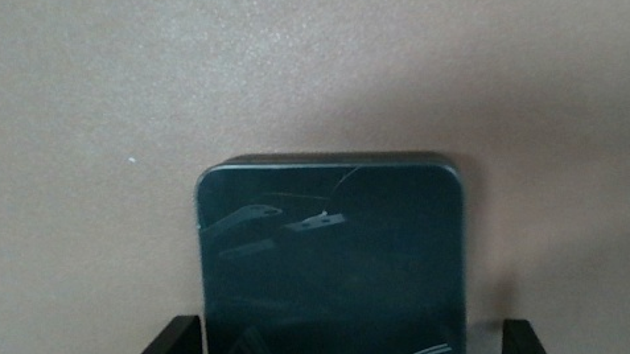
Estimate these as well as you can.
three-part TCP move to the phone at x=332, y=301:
left 5mm; up 20mm; back 22mm
